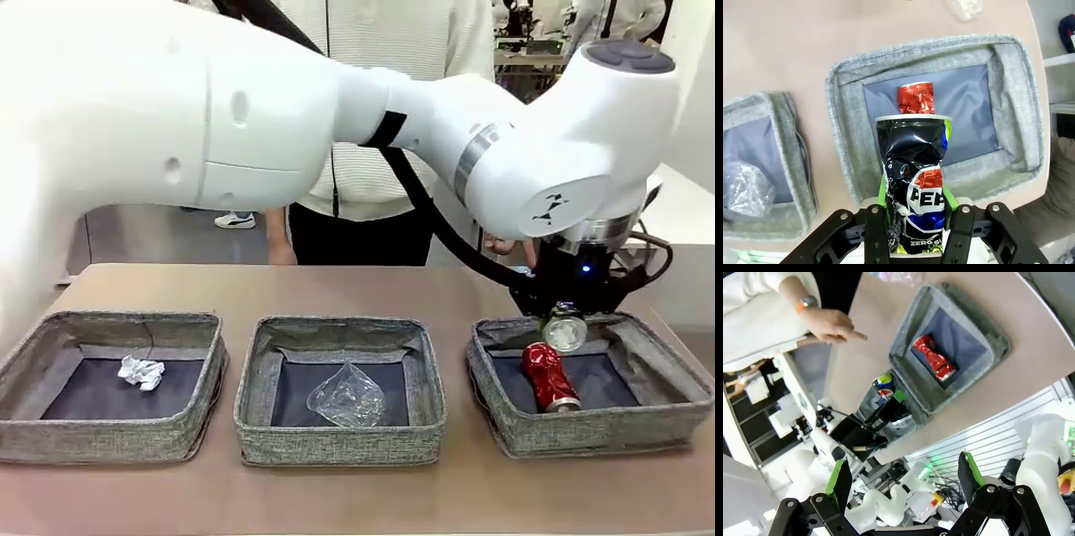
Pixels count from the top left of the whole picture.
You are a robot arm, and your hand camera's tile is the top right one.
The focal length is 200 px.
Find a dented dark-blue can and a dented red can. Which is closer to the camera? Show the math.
Dented dark-blue can: at (913, 178), depth ≈ 11.0 cm
Dented red can: at (916, 98), depth ≈ 25.8 cm
Compare the depths: 11.0 < 25.8
Closer: dented dark-blue can
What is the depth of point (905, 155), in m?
0.110
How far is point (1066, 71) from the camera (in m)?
1.181
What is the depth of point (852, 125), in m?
0.290
